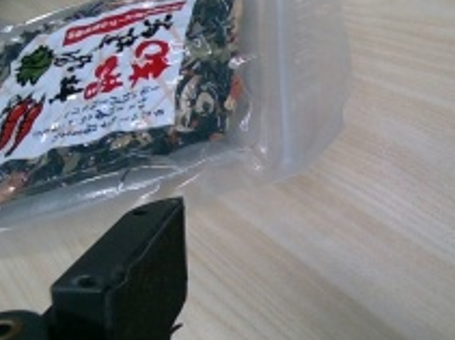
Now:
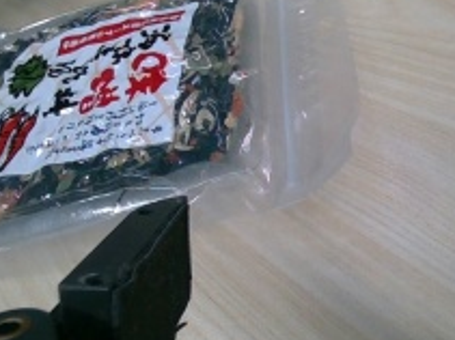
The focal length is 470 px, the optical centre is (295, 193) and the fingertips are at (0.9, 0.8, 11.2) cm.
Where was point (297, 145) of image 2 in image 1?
[293, 124]
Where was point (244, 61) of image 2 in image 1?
[243, 47]
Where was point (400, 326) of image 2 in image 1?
[391, 292]
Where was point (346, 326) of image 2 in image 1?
[339, 293]
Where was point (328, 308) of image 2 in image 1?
[323, 278]
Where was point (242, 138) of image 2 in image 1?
[240, 119]
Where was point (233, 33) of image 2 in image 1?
[233, 21]
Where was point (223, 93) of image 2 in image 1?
[222, 78]
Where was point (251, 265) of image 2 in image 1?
[248, 239]
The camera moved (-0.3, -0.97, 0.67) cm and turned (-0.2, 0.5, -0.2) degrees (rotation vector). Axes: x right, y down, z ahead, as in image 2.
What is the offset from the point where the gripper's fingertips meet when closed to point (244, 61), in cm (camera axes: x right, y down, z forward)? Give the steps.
In image 1: (243, 47)
Lens distortion: small
Without the rotation = (243, 47) rotated by (0.2, -0.5, 0.2) degrees = (239, 45)
Parallax in y = 45 − 61 = -16 px
Pixels from centre = 45 − 193 = -148 px
Depth = (focal length × move down − pixels from centre × move ahead) / parallax = (470 × (-0.97) − (-148) × 0.67) / (-16) = (-455.9 − (-99.16)) / (-16) = -356.74 / (-16) = 22.3 cm
Right of the camera = (x − centre x) × depth / focal length = (244 − 295) × 22.3 / 470 = -2.4 cm
Down from the camera = (y − centre y) × depth / focal length = (61 − 193) × 22.3 / 470 = -6.3 cm
Offset = (right, down, depth) − fingertips = (-2.4, -6.3, 22.3) − (0.9, 0.8, 11.2) = (-3.3, -7.1, 11.1) cm
Would closing now pinch that exact spot? no
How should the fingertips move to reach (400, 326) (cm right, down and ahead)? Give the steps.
In image 1: (391, 292)
Lens distortion: small
Without the rotation = (391, 292) rotated by (0.2, -0.5, 0.2) degrees = (386, 290)
Parallax in y = 290 − 326 = -36 px
Pixels from centre = 290 − 193 = 97 px
Depth = (focal length × move down − pixels from centre × move ahead) / parallax = (470 × (-0.97) − 97 × 0.67) / (-36) = (-455.9 − 64.99) / (-36) = -520.89 / (-36) = 14.5 cm
Right of the camera = (x − centre x) × depth / focal length = (400 − 295) × 14.5 / 470 = 3.2 cm
Down from the camera = (y − centre y) × depth / focal length = (326 − 193) × 14.5 / 470 = 4.1 cm
Offset = (right, down, depth) − fingertips = (3.2, 4.1, 14.5) − (0.9, 0.8, 11.2) = (2.3, 3.3, 3.3) cm
Would closing now pinch that exact spot? no
